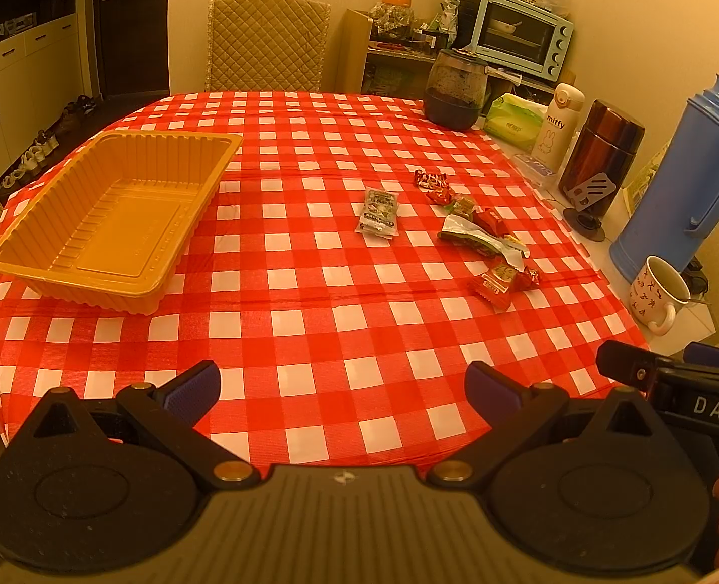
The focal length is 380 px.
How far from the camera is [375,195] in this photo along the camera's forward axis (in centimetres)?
45.0

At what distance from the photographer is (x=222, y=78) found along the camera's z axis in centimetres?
112.2

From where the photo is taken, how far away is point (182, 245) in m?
0.308

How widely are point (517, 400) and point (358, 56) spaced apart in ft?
4.244

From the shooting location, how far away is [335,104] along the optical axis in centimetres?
71.7

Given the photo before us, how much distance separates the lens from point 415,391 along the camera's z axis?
0.300 m

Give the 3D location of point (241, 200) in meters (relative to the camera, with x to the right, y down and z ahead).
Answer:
(-0.145, -0.112, 0.436)

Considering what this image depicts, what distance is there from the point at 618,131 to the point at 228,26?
121.6 cm

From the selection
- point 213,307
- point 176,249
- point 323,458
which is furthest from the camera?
point 213,307

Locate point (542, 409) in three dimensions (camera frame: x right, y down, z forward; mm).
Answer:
(46, 30, 83)

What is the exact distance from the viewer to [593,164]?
0.541 meters

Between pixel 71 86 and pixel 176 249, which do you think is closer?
pixel 176 249

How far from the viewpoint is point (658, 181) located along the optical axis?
1.318ft

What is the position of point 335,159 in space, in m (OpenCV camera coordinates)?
(-0.035, -0.198, 0.536)

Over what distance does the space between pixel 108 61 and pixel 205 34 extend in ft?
6.772

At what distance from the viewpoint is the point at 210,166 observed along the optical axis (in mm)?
432

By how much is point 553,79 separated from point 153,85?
3.009 metres

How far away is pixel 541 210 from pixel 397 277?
12.63 inches

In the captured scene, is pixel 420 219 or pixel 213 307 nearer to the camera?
pixel 213 307

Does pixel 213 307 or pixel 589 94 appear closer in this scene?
pixel 213 307

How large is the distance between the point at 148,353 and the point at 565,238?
1.828ft

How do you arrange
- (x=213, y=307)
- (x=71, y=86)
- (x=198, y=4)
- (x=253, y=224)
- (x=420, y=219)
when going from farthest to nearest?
(x=71, y=86) → (x=198, y=4) → (x=420, y=219) → (x=253, y=224) → (x=213, y=307)

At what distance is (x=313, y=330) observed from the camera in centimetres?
32.6
